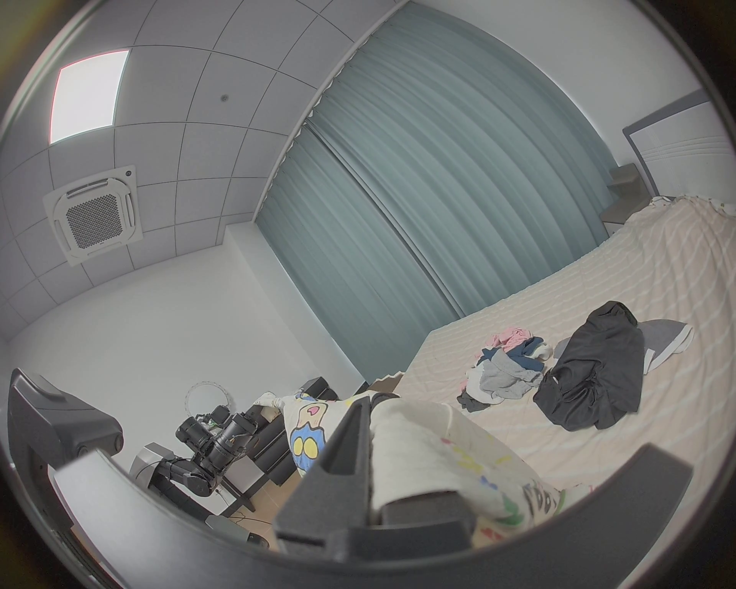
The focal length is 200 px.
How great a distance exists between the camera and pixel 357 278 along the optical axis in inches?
81.68

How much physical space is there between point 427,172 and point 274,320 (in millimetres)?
2315

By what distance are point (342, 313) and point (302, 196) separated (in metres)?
1.430

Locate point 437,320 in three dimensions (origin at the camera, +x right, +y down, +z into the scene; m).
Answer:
(0.642, 0.237, 1.772)

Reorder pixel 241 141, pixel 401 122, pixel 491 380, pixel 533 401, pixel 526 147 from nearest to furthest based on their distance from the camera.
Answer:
pixel 533 401
pixel 491 380
pixel 526 147
pixel 401 122
pixel 241 141

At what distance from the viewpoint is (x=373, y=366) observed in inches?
95.20

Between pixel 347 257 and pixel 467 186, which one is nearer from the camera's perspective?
pixel 467 186

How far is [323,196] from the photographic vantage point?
75.42 inches

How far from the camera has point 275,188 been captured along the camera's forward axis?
7.327 ft

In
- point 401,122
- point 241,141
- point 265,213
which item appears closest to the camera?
point 401,122

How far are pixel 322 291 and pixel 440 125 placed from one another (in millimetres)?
2065

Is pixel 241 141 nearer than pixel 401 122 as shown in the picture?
No

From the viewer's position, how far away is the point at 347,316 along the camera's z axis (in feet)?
7.661

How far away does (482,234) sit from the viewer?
1324mm

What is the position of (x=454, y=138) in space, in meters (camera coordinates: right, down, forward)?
(0.639, -1.148, 1.150)

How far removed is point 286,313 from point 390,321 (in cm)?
127.4

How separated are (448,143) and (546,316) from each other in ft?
4.341

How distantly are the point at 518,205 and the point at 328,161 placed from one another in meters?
1.718

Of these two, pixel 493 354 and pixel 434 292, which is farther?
pixel 434 292

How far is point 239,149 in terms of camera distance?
4.935ft

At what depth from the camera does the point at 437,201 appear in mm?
1405

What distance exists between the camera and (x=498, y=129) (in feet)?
3.179

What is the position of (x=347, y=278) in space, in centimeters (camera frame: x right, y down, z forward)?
(-22.4, -17.4, 213.8)
